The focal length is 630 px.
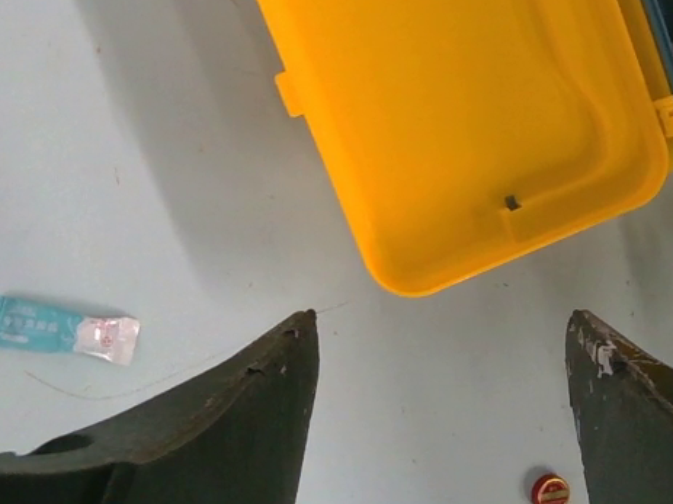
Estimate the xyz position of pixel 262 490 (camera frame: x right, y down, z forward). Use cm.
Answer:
(-1.2, 3.9, 10.7)

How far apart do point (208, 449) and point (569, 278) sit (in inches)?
14.28

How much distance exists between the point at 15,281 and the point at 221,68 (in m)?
0.152

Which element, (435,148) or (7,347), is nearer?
(435,148)

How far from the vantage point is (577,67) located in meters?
0.296

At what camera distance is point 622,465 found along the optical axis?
9.3 cm

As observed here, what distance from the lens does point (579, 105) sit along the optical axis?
0.988ft

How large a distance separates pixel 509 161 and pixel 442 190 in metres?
0.038

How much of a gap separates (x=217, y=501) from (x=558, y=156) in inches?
10.56

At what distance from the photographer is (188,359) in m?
0.360

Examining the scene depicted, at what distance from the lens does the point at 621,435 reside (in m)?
0.094

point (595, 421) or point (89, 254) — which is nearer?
point (595, 421)

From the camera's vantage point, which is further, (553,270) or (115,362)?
(553,270)

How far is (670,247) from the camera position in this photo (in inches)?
16.51

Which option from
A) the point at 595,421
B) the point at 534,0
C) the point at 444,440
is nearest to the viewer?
the point at 595,421

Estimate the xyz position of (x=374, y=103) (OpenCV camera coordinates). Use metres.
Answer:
(0.019, -0.072, 0.304)

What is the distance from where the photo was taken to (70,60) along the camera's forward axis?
1.147ft

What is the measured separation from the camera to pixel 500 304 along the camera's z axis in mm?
394

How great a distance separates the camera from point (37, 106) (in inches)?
13.66

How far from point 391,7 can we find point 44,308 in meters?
0.228

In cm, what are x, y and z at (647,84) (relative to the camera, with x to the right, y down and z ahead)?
(15.1, -8.2, 28.2)

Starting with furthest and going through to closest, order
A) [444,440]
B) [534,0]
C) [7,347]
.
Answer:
[444,440], [7,347], [534,0]

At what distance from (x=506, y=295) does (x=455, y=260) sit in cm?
11.1
